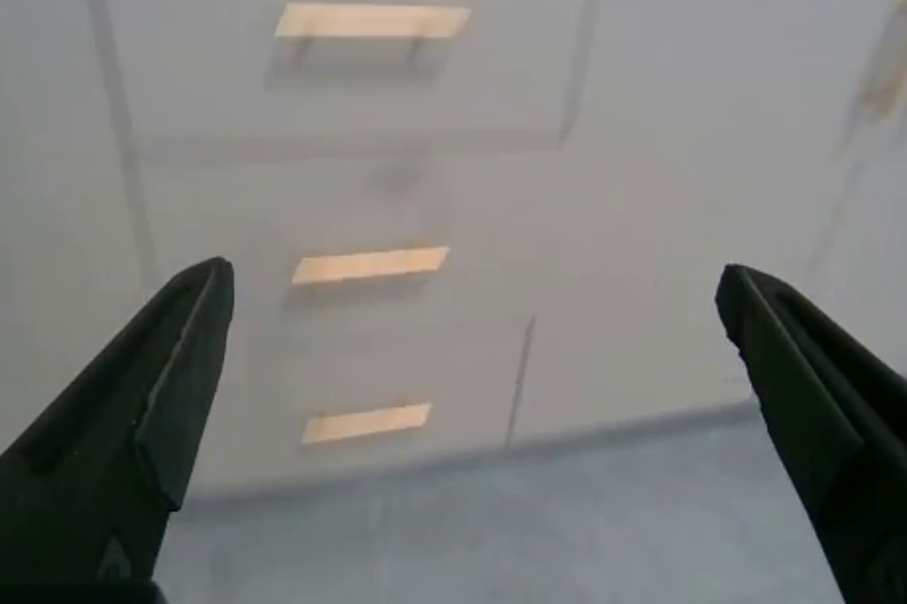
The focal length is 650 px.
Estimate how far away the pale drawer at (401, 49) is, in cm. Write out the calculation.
Actual size ≈ 37.3 cm
Edges: (119, 49), (575, 49)
Size in pixels = 575 − 119 = 456 px
Depth = focal length × actual size / size in pixels = 650 × 37.3 / 456 = 53.2 cm
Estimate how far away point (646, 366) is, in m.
0.852
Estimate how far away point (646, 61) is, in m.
0.606
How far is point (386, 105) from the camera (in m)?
0.552
